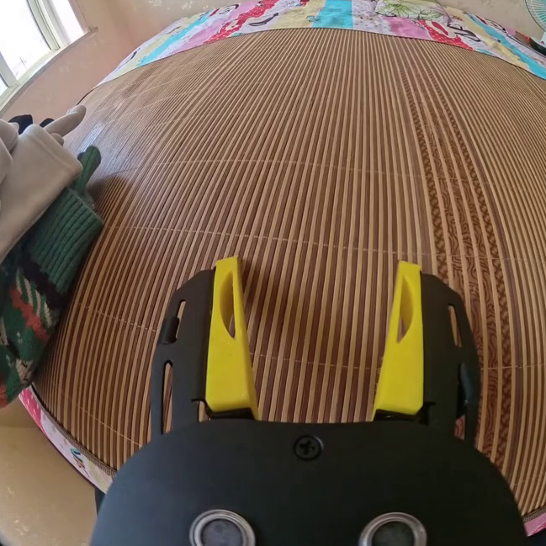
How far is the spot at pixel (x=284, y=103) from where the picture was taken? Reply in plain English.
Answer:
Along the camera's viewing axis, the spot at pixel (x=284, y=103) is 11.6 in out.
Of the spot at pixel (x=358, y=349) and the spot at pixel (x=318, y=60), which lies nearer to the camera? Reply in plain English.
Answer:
In the comparison between the spot at pixel (x=358, y=349) and the spot at pixel (x=318, y=60), the closer to the camera is the spot at pixel (x=358, y=349).
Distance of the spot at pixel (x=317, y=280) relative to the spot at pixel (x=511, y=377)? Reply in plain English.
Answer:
The direct distance between the spot at pixel (x=511, y=377) and the spot at pixel (x=317, y=280) works out to 7.4 in.
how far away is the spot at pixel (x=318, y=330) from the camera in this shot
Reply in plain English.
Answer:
The estimated depth of the spot at pixel (x=318, y=330) from the camera is 6.9 in.
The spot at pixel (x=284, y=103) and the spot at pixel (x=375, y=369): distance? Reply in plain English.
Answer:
The estimated distance from the spot at pixel (x=375, y=369) to the spot at pixel (x=284, y=103) is 13.8 in.
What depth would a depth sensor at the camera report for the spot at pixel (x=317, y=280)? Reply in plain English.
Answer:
The spot at pixel (x=317, y=280) sits 7.4 in from the camera.
